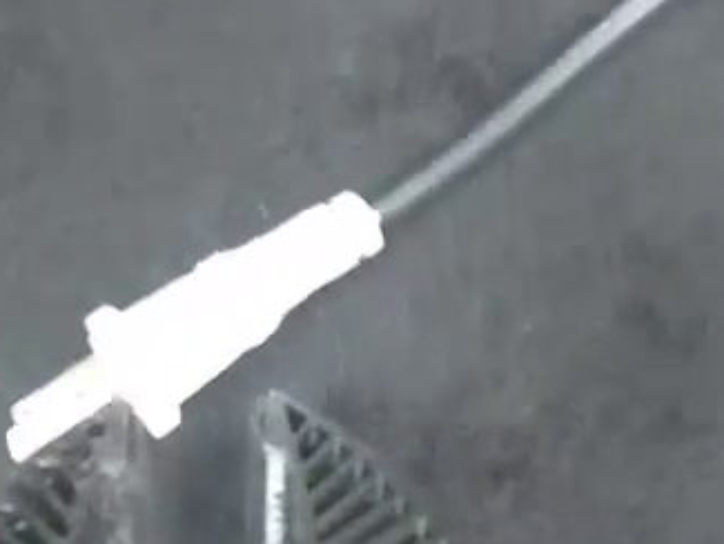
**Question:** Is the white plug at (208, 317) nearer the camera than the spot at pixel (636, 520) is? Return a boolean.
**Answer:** true

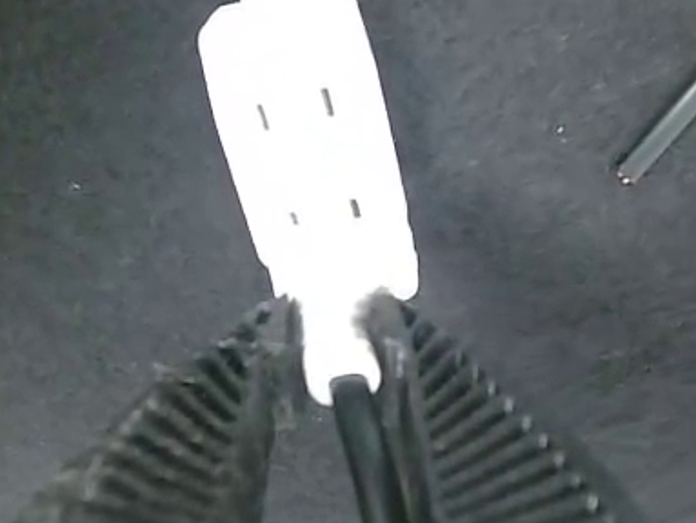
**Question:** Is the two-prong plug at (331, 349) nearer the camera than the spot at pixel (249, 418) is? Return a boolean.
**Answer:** false

